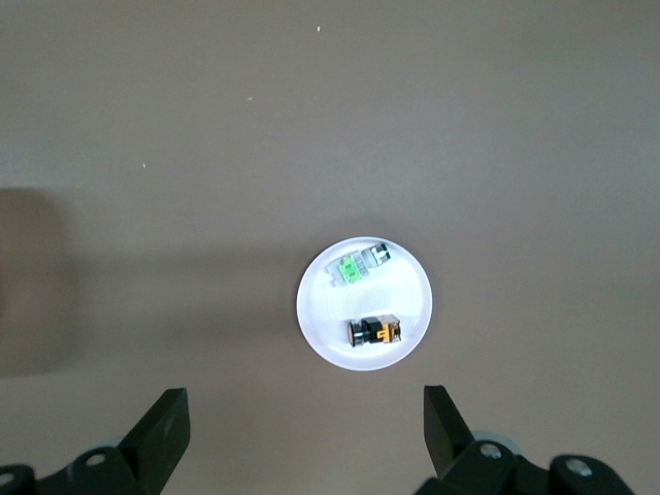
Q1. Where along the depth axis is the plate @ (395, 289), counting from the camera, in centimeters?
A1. 55.7 cm

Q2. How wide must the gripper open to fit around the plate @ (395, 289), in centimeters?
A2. 18.5 cm

